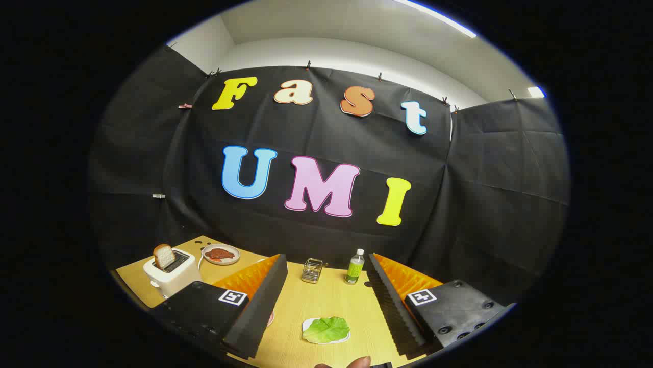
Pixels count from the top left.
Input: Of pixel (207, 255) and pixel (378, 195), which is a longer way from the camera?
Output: Pixel (378, 195)
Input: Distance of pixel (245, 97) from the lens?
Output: 81.3 cm
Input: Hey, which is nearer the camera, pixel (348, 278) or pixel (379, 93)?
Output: Pixel (348, 278)
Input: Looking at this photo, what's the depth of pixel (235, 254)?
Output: 71.9 cm
